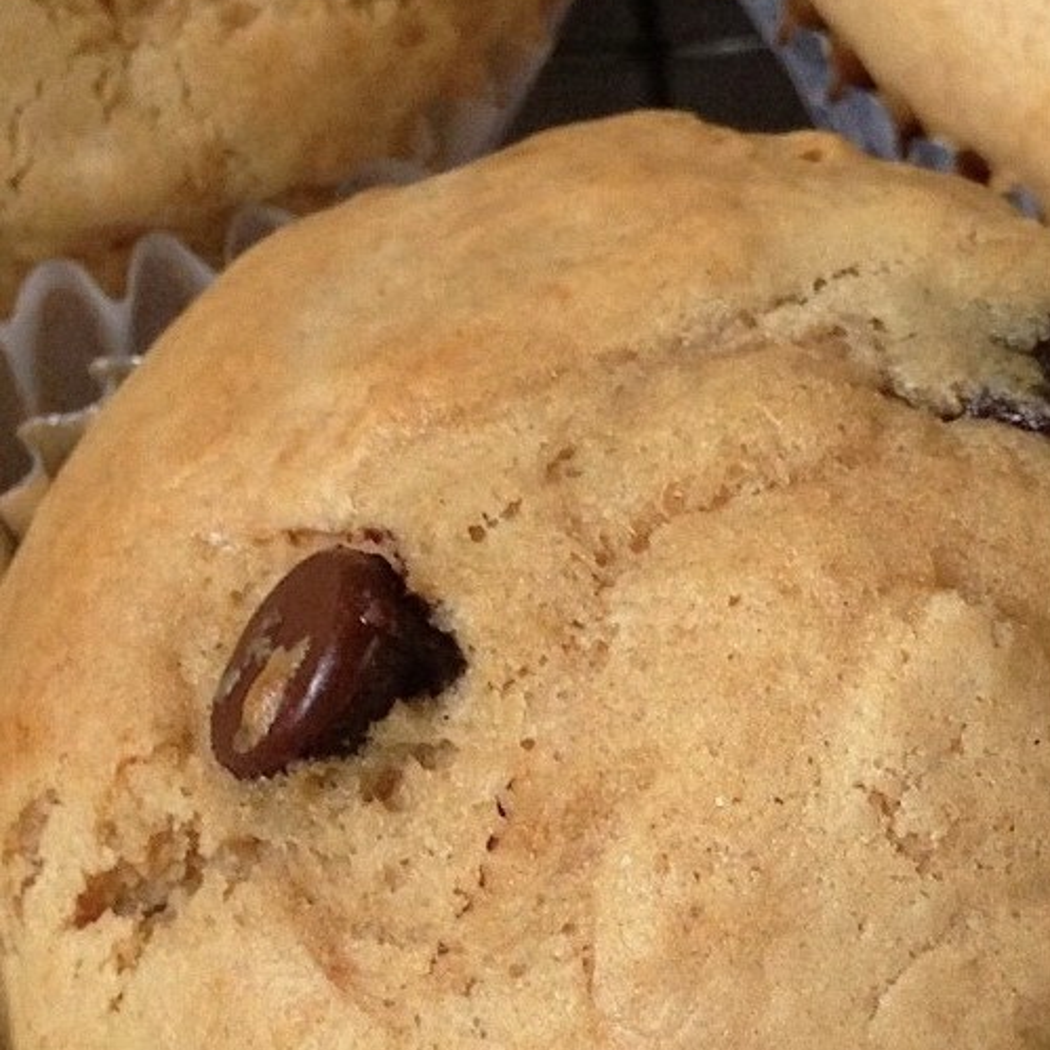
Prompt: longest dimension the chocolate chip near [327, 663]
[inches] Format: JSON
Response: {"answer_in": 0.4}

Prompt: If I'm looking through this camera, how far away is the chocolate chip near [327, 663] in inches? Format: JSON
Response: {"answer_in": 5.6}

